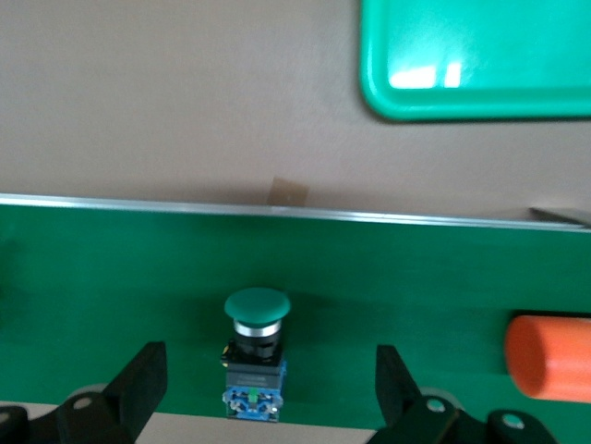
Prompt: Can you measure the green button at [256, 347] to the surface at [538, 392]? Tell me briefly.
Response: Just about 16.1cm.

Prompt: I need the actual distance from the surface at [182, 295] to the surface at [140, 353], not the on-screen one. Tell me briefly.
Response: I'd say 9.5cm.

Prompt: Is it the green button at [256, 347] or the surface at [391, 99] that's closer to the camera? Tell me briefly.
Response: The green button at [256, 347] is nearer.

